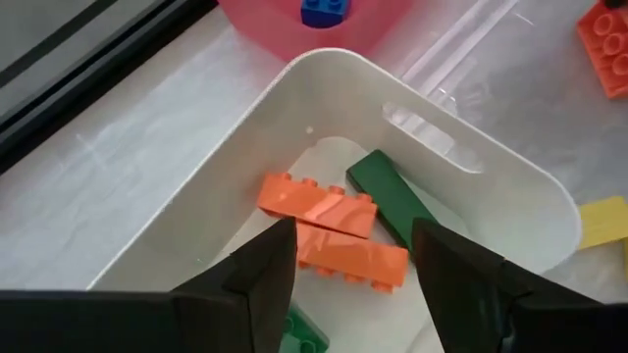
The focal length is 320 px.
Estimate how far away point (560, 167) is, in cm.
20.8
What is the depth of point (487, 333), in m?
0.06
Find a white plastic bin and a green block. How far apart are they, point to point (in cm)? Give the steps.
White plastic bin: pixel (312, 126), depth ~ 19.9 cm
Green block: pixel (376, 179), depth ~ 19.5 cm
Gap across the image ~ 5.1 cm
Depth gap = 19.9 - 19.5 = 0.4 cm
Straight-line distance = sqrt(gap across the image**2 + depth gap**2) = sqrt(5.1**2 + 0.4**2) = 5.1 cm
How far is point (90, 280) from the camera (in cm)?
20.7
